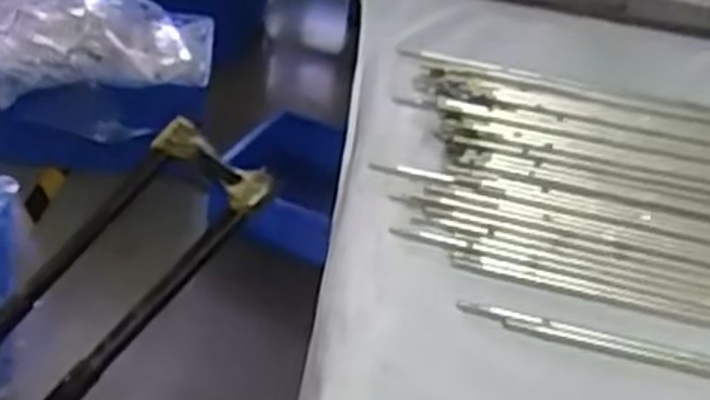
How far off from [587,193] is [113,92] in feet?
4.05

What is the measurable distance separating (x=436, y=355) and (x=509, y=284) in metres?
0.08

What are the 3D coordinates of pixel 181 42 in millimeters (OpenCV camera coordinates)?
(-308, -279, 1751)

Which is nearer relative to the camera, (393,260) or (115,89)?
(393,260)

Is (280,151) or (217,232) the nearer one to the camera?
(217,232)

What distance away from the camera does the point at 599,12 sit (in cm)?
84.7

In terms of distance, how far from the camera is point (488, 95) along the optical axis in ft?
2.09

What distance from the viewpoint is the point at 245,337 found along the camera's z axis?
4.893 feet

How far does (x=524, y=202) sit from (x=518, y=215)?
0.01 m

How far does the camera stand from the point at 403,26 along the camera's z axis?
79.2 centimetres

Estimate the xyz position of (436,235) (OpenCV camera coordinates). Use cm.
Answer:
(4.3, 1.9, 55.7)

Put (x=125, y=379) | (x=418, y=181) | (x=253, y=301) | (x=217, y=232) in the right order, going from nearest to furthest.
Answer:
1. (x=418, y=181)
2. (x=217, y=232)
3. (x=125, y=379)
4. (x=253, y=301)

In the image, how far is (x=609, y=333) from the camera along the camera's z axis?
0.52 metres

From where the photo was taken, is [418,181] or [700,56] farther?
[700,56]

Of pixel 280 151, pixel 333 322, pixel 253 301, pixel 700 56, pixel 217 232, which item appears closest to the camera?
pixel 333 322

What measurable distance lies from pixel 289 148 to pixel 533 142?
4.231 feet

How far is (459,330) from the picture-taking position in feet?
1.63

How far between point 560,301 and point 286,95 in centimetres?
206.1

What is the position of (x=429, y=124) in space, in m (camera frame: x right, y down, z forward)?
(0.046, -0.049, 0.650)

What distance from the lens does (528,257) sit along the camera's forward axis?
0.55 meters

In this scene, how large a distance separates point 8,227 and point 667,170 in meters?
0.81

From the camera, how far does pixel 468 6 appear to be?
822 millimetres

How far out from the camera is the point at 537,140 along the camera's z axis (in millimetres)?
612
